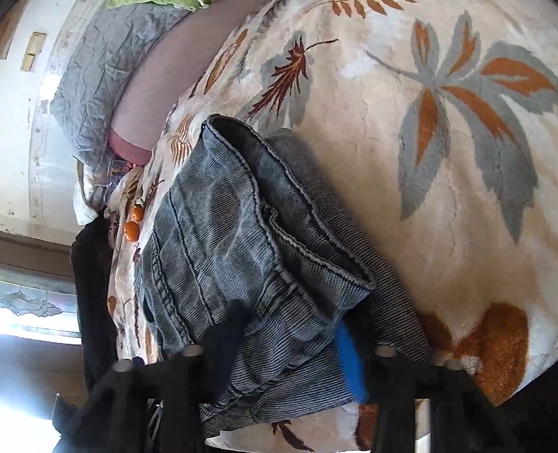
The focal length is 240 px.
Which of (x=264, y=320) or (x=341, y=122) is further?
(x=341, y=122)

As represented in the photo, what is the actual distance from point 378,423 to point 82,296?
0.808 metres

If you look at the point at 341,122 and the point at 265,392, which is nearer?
the point at 265,392

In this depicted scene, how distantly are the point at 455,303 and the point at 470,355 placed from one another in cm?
2.7

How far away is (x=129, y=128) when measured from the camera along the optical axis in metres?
0.573

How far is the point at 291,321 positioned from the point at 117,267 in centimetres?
59.6

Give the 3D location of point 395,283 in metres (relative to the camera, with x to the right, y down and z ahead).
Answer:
(0.054, 0.026, 0.099)

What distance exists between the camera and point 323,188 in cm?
13.2

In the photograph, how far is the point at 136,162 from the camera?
0.668 metres

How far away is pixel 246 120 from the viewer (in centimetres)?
24.4

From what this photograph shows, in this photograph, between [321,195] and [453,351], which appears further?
[321,195]

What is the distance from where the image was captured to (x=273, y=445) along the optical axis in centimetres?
13.8

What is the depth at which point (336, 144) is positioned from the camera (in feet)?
0.491

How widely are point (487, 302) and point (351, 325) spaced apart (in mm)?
65

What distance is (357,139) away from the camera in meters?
0.139

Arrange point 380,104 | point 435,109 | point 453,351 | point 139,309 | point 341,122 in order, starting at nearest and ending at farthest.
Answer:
point 453,351
point 435,109
point 380,104
point 341,122
point 139,309

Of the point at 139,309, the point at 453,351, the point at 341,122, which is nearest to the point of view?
the point at 453,351

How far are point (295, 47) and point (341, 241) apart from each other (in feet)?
0.777

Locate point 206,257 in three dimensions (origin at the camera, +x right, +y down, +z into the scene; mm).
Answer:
(-45, 19, 146)

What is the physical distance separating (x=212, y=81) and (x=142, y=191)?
0.955 ft

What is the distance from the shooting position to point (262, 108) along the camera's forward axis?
0.232 m

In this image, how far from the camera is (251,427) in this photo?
153 millimetres

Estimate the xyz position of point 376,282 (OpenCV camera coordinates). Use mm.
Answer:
(43, 25, 99)
